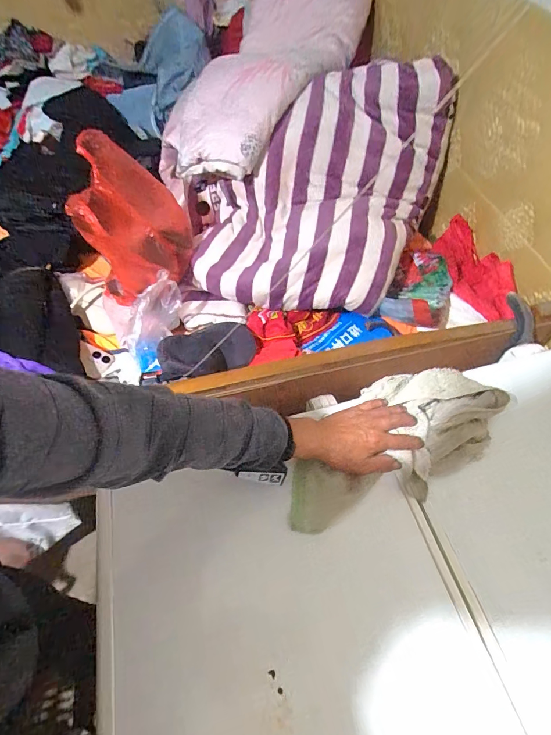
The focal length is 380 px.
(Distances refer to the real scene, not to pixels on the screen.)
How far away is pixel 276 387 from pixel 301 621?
0.437 meters

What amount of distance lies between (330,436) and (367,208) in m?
0.768

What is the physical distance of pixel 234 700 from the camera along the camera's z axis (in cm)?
66.2

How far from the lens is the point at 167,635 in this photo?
0.706 metres

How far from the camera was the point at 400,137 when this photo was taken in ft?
3.384

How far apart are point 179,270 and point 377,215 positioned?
1.822ft

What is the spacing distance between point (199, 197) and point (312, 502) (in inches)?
38.95

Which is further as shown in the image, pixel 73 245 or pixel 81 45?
pixel 81 45

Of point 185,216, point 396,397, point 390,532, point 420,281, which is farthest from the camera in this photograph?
point 420,281

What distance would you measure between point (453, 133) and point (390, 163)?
200 mm

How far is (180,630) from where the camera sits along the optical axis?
0.712 m

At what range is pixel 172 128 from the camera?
1166 millimetres

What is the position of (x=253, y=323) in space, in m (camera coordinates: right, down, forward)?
(-0.058, -0.118, 1.019)

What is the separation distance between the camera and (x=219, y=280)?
3.305 ft

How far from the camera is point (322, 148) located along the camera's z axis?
1.086 metres

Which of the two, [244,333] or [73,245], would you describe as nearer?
[244,333]

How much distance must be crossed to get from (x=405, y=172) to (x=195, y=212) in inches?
24.99

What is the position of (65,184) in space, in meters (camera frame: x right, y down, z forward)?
(-0.655, -0.569, 1.185)

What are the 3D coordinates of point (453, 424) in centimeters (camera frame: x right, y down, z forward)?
(25.3, 8.1, 54.2)

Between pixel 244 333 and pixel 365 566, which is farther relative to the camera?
pixel 244 333

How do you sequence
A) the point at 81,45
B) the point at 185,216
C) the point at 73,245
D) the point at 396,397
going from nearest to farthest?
1. the point at 396,397
2. the point at 185,216
3. the point at 73,245
4. the point at 81,45

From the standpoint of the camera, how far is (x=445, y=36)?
110.2cm

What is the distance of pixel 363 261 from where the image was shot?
0.949 meters
